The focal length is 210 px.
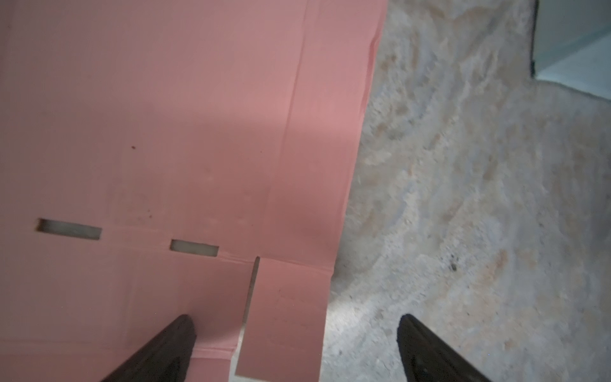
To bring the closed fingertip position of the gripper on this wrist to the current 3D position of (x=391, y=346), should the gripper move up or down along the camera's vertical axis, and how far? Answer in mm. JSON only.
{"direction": "down", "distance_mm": 32}

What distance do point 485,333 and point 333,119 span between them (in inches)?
7.09

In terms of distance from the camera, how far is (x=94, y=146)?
0.088m

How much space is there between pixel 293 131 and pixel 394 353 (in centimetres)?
13.9

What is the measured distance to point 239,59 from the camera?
0.325 ft

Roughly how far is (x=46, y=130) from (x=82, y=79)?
0.078ft

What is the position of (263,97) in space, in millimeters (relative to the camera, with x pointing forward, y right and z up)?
(102, -15, 47)

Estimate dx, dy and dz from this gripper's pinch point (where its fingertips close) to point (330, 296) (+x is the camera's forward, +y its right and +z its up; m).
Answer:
(0.024, 0.020, 0.003)

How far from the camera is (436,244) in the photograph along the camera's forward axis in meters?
0.137

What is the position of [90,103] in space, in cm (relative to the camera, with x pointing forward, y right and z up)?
(8.7, -8.3, 3.8)

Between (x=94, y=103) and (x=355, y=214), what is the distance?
128 millimetres

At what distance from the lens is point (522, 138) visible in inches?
5.99

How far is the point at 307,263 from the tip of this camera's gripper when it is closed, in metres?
0.027

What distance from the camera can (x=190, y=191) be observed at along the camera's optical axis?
0.317ft

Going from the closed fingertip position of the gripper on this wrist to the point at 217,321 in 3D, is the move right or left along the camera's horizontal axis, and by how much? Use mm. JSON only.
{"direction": "left", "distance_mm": 36}

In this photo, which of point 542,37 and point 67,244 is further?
point 542,37

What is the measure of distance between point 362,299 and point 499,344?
128 millimetres

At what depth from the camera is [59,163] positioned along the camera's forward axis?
0.085 m

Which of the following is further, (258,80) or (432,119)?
(432,119)

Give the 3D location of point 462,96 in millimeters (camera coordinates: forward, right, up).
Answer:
(136, 107, 63)

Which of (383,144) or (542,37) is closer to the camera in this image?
(383,144)

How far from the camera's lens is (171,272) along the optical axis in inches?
3.74

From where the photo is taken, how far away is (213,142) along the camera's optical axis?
0.098 m

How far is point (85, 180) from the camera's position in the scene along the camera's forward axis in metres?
0.088
